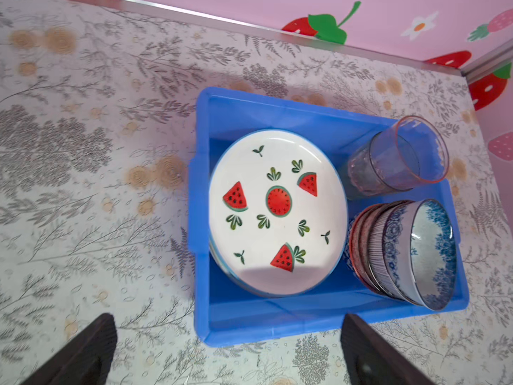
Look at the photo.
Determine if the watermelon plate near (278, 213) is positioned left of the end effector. Nope.
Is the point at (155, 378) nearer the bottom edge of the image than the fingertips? Yep.
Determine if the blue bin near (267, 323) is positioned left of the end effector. Nope.
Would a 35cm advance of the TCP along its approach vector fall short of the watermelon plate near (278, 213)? Nope.
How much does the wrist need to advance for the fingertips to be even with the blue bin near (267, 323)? Roughly 94mm.
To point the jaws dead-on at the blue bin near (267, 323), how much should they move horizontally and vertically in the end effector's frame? 39mm right; 127mm down.
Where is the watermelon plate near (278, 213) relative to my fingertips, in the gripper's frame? 68mm right; 84mm down; 215mm forward.
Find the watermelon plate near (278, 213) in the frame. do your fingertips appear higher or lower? Lower.
